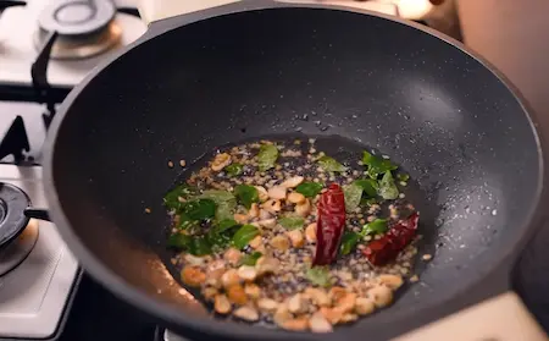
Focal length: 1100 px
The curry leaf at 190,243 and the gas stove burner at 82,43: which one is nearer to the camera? Pretty sure it's the curry leaf.
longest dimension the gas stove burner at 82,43 Around 60 millimeters, longest side.
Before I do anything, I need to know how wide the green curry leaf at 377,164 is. roughly 15 millimeters
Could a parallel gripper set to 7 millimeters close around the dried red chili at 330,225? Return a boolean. False
